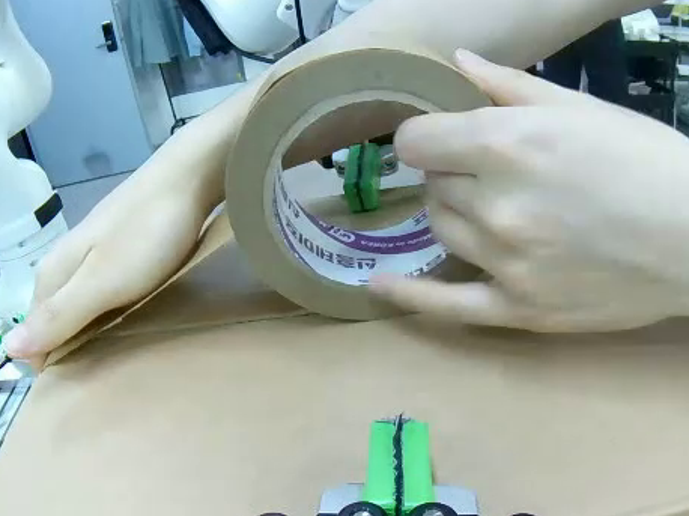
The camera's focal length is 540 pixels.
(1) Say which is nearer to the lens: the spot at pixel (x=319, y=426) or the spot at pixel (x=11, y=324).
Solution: the spot at pixel (x=319, y=426)
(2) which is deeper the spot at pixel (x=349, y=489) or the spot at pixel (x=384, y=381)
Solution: the spot at pixel (x=384, y=381)
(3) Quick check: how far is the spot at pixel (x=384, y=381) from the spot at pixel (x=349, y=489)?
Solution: 82 mm
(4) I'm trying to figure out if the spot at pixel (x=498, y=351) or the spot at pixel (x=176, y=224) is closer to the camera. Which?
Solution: the spot at pixel (x=498, y=351)
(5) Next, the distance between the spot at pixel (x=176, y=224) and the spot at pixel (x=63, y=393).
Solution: 93 mm
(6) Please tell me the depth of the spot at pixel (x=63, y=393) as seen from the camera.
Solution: 219 mm
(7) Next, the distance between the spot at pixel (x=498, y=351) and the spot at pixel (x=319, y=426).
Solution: 73 mm
